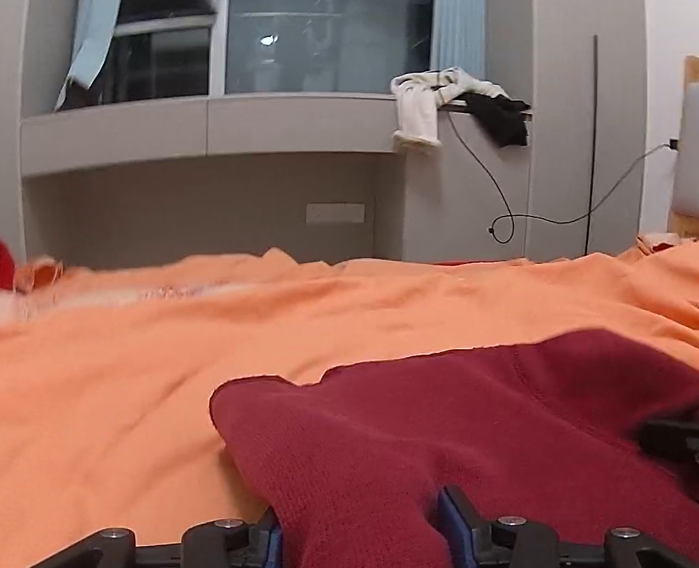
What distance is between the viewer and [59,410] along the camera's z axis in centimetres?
30.9

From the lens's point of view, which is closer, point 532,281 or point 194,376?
point 194,376

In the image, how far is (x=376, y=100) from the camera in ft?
5.35

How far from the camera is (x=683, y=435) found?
17.1 centimetres

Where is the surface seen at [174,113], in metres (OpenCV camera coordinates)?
(-0.554, -0.560, 1.546)

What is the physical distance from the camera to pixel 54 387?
1.092 ft

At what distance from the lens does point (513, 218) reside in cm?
176.4

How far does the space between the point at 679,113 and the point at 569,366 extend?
6.093 feet

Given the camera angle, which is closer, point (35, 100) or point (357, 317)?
point (357, 317)

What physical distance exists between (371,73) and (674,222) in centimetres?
155.7

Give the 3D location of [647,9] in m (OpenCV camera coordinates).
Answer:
(1.143, -1.163, 1.629)

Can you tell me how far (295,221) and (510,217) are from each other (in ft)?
2.91

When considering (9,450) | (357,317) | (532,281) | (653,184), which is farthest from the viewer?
(653,184)

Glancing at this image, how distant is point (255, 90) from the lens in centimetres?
226.5

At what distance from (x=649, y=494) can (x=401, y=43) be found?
99.79 inches

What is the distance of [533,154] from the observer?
1727 mm

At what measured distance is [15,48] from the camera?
137.4 cm

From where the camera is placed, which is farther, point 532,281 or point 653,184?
point 653,184

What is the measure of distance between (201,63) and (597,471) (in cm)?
238.8

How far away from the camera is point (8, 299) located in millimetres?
737

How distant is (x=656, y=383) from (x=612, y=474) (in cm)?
5.4

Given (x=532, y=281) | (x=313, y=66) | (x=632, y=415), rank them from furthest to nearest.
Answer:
(x=313, y=66) → (x=532, y=281) → (x=632, y=415)

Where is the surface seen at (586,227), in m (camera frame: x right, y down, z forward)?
(0.875, -0.238, 1.810)
